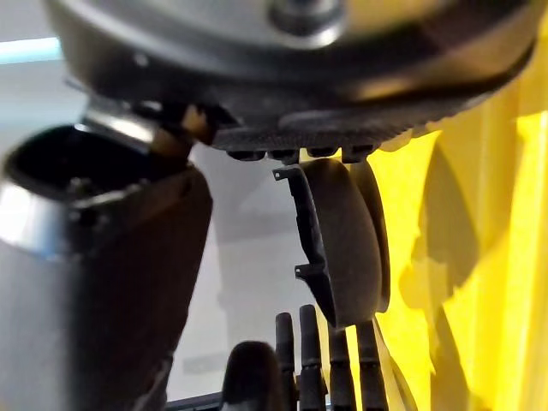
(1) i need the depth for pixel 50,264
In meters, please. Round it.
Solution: 0.04
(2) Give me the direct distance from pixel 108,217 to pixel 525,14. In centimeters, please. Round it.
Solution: 8
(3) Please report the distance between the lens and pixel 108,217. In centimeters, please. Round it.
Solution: 4
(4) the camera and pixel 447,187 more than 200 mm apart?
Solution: no
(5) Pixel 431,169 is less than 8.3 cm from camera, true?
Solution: no
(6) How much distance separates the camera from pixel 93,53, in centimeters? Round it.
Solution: 5
